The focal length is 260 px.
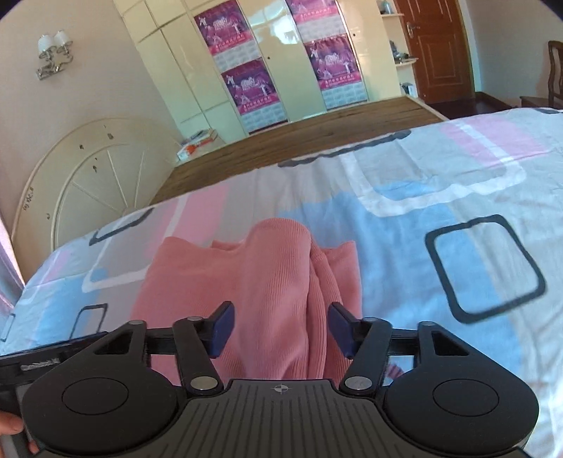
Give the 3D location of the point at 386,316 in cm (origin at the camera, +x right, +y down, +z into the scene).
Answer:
(8.8, 6.2, 20.2)

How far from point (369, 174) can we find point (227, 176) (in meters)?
1.26

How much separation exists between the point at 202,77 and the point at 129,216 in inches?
77.26

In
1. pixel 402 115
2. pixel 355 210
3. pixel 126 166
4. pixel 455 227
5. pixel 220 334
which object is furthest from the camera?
pixel 126 166

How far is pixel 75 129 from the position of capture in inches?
41.72

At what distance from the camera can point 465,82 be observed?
2.10 m

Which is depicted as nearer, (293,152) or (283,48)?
(293,152)

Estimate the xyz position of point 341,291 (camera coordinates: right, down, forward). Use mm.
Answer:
(52, 43, 226)

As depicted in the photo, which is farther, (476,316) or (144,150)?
(144,150)

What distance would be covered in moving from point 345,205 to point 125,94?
210.8cm

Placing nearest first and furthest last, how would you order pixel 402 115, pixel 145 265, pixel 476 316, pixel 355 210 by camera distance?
pixel 476 316, pixel 355 210, pixel 145 265, pixel 402 115

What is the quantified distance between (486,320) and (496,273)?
50 mm

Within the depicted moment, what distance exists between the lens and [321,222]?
315 mm

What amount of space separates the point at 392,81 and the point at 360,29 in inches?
22.30

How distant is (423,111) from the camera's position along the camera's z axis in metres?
1.25

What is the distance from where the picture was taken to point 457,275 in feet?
0.65

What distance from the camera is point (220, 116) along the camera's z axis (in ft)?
7.22

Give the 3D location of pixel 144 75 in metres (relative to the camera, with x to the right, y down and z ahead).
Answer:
(-1.244, -1.510, 1.771)

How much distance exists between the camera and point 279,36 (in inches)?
66.43

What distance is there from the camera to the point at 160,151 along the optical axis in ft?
6.22

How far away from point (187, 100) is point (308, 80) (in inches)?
44.05

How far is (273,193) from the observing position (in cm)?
40.0

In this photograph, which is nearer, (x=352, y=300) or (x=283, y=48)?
(x=352, y=300)
